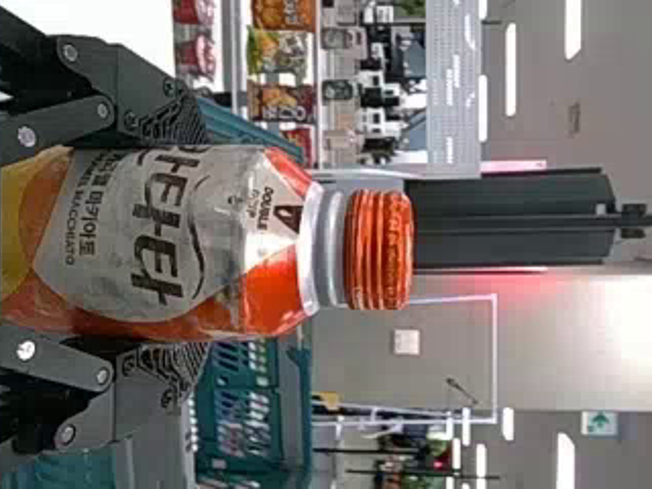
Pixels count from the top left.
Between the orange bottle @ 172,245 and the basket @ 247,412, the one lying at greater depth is the basket.
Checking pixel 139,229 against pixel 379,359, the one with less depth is pixel 139,229.
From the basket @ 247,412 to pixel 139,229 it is 0.53m.
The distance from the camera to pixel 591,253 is 1.45m.
